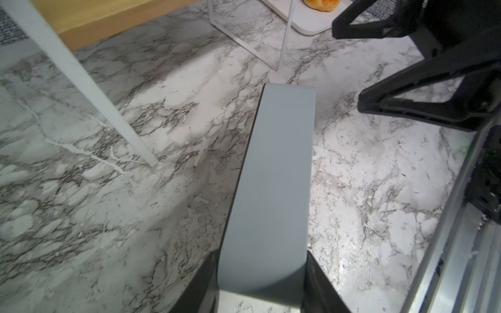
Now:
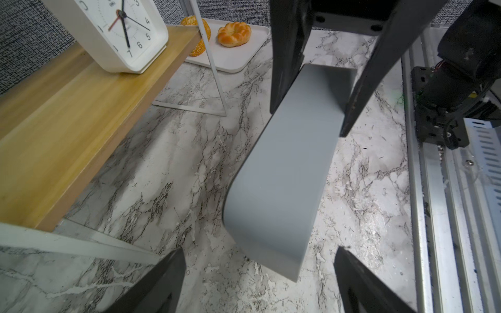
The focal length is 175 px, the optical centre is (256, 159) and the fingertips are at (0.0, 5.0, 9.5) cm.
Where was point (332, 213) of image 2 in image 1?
[341, 216]
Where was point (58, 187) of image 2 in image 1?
[96, 11]
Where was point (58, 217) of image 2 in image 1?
[85, 43]
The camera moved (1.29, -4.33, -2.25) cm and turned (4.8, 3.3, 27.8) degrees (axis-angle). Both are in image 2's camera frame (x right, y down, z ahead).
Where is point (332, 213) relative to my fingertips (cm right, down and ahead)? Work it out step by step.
In image 1: (341, 216)
Lens distortion: small
Without the rotation = (341, 216) rotated by (-4.8, -3.3, -27.8) degrees = (351, 186)
Shift in y = 186 - 213 = -27 px
Pixels from centre = 186 - 159 = 27 px
Depth = (focal length * move down - pixels from centre * move ahead) / shift = (175 * (-4.33) - 27 * (-2.25)) / (-27) = (-757.75 - (-60.75)) / (-27) = -697 / (-27) = 25.8 cm
Right of the camera ≈ 11.3 cm
Down from the camera ≈ 7.5 cm
Offset = (right, down, depth) - fingertips = (11.3, 7.5, 25.8) - (0.0, 5.0, 9.5) = (11.3, 2.5, 16.3) cm
Would the fingertips close on that exact spot? no
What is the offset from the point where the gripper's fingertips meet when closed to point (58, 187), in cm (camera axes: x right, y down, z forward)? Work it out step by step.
In image 1: (96, 11)
Lens distortion: small, but non-square pixels can throw off triangulation
Depth ≈ 14.0 cm
Right of the camera = (x - centre x) * depth / focal length = (58 - 256) * 14.0 / 175 = -15.8 cm
Down from the camera = (y - centre y) * depth / focal length = (187 - 159) * 14.0 / 175 = 2.2 cm
Offset = (right, down, depth) - fingertips = (-15.8, 2.2, 14.0) - (0.0, 5.0, 9.5) = (-15.8, -2.8, 4.5) cm
Would the fingertips close on that exact spot? no
